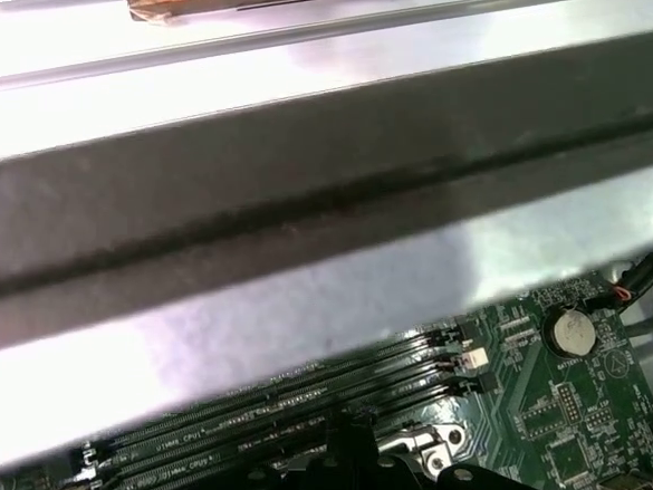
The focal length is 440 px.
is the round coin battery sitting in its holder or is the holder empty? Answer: the battery is sitting in its holder on the board.
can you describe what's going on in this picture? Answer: it's a close view inside what looks like a computer or server case. wide metal bars or panels cut diagonally across most of the view, with bright glare on them. below them there's a circuit board with long dark memory slots, and a dark gripper pokes in at the bottom edge.
Which one is more in the foreground, the spot at pixel (594, 336) or the spot at pixel (54, 219)? Answer: the spot at pixel (54, 219)
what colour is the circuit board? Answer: it's green.
How much distance separates the camera from the bright metal case wall @ (303, 208)? Report lengths in mm. No need to be exact. Answer: 32 millimetres
